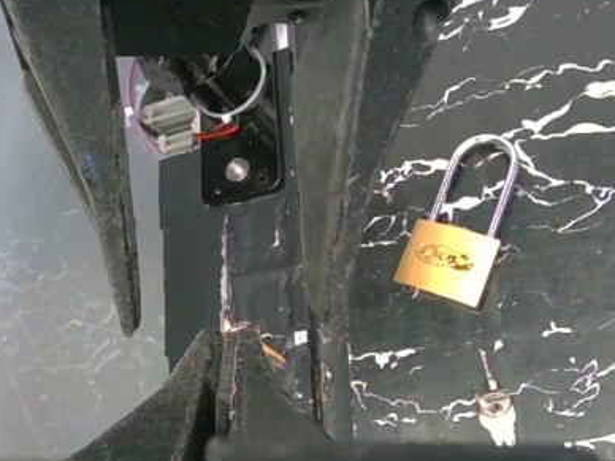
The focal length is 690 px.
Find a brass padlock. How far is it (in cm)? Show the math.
Pixel: (449, 255)
Edge pixels: (435, 294), (493, 134)
Apparent size = √((493 - 435)² + (294 - 134)²) = 170 px
Physical size ≈ 11.6 cm
Depth = focal length × physical size / apparent size = 690 × 11.6 / 170 = 47.1 cm
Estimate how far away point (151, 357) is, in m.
0.537
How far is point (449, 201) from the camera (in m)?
0.465
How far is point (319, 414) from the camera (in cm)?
46.7
